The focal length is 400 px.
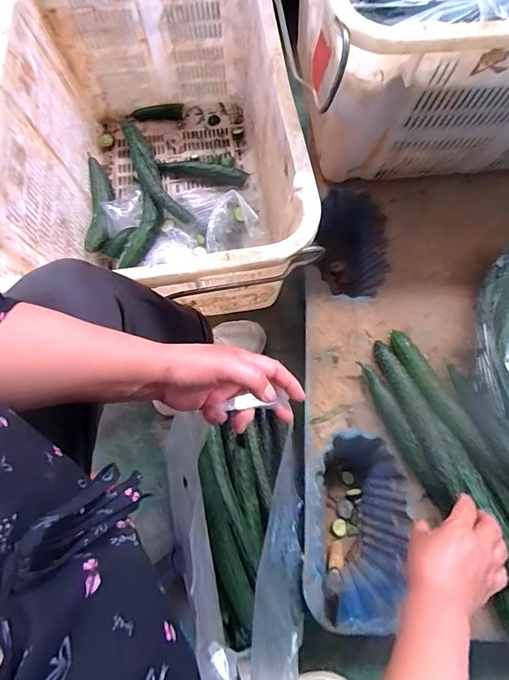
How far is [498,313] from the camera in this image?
60.0 centimetres

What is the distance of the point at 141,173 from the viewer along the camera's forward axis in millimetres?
847

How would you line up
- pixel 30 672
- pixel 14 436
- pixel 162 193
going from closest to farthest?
pixel 30 672, pixel 14 436, pixel 162 193

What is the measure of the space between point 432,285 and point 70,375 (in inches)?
25.11

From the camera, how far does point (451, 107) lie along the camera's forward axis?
55.8cm

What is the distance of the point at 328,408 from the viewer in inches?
26.79

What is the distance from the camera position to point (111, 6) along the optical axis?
28.16 inches

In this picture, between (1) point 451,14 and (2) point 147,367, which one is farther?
(1) point 451,14

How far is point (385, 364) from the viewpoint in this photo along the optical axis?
2.189 feet

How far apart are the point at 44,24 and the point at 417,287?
0.89 metres

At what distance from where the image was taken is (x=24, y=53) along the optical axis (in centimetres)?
62.6

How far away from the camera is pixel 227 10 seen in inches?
29.91

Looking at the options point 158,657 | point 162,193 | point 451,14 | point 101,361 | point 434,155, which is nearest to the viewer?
point 158,657

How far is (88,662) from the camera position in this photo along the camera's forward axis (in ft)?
0.67

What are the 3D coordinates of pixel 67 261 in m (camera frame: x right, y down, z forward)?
(-0.195, -0.084, 0.407)

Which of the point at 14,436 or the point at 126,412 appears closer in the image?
the point at 14,436

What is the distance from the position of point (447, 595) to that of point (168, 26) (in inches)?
41.57

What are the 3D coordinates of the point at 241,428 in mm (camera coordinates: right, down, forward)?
(-12, 78, 392)

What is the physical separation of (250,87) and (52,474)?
2.825 feet

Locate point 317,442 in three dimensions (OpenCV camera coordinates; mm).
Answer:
(98, 152, 655)

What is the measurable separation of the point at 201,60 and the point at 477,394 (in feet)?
3.00

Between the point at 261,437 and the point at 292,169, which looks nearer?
the point at 292,169
